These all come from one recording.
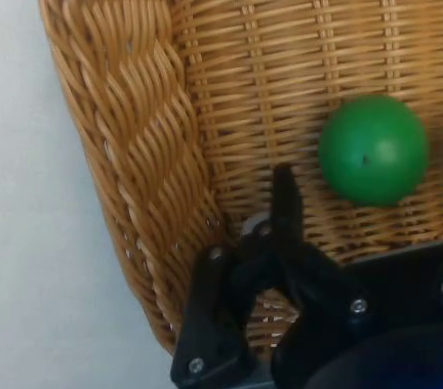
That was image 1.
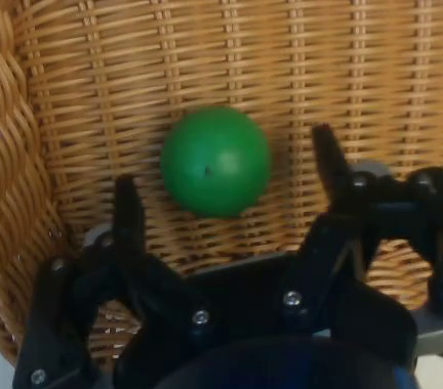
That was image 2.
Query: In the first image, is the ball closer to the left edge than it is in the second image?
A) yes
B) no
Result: B
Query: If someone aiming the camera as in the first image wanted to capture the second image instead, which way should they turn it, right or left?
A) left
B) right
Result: B
